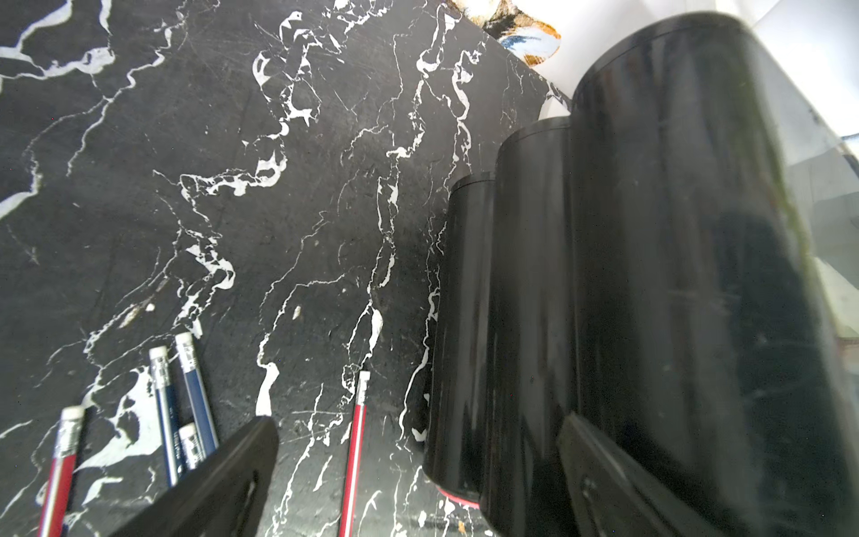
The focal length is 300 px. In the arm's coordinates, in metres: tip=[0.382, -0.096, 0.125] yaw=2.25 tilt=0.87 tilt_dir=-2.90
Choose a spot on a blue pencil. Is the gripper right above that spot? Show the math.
Blue pencil: pixel (201, 409)
Where the gripper would land: (340, 396)
Gap right in the image ≈ -0.073 m
Gap up in the image ≈ -0.003 m
Image right, in the arm's axes = (cos(yaw), sin(yaw)) = (cos(2.25), sin(2.25)) = (-0.628, 0.778)
Image up, in the arm's axes = (-sin(yaw), cos(yaw)) = (-0.778, -0.628)
Move = gap right · image right + gap up · image up = -0.073 · (-0.628, 0.778) + (-0.003) · (-0.778, -0.628) = (0.048, -0.055) m
Goal = tip + move = (0.382, -0.096) + (0.048, -0.055) = (0.430, -0.151) m
Length of the move = √(0.048² + (-0.055)²) = 0.073 m
Lined up (within 0.02 m)? 0.073 ≥ 0.02, so no
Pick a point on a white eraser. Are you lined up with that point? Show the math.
White eraser: pixel (73, 412)
Where the gripper would land: (340, 396)
Gap right in the image ≈ -0.122 m
Gap up in the image ≈ -0.002 m
Image right, in the arm's axes = (cos(yaw), sin(yaw)) = (cos(2.25), sin(2.25)) = (-0.628, 0.778)
Image up, in the arm's axes = (-sin(yaw), cos(yaw)) = (-0.778, -0.628)
Move = gap right · image right + gap up · image up = -0.122 · (-0.628, 0.778) + (-0.002) · (-0.778, -0.628) = (0.078, -0.094) m
Goal = tip + move = (0.382, -0.096) + (0.078, -0.094) = (0.460, -0.190) m
Length of the move = √(0.078² + (-0.094)²) = 0.122 m
Lined up (within 0.02 m)? 0.122 ≥ 0.02, so no
